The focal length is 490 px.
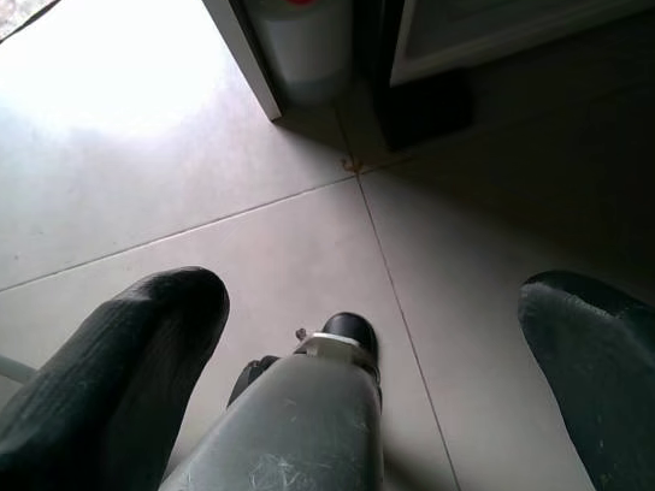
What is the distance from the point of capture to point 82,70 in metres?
0.66

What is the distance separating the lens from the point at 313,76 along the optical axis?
53.0cm

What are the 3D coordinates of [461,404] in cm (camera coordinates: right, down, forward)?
(16.3, 19.4, 59.0)

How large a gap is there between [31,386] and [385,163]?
22.70 inches

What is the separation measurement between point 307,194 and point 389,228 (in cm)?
11.2

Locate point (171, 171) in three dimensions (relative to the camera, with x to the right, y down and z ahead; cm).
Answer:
(-20.5, -9.7, 63.9)

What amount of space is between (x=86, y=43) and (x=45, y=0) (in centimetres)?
8.8

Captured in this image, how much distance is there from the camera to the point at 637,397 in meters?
0.07

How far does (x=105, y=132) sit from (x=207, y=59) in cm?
16.9

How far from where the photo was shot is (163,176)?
64.0 cm

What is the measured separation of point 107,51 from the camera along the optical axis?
2.157 ft

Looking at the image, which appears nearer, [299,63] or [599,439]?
[599,439]

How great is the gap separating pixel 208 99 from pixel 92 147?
17.2cm

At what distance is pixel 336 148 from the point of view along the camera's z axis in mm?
619

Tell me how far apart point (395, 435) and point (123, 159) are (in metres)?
0.50

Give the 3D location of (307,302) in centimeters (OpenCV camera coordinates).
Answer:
(-2.5, 7.2, 61.3)

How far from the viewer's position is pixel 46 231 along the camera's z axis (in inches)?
25.70

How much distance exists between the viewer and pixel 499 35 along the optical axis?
52.2cm

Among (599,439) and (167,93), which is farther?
(167,93)

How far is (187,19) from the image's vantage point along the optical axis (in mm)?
647
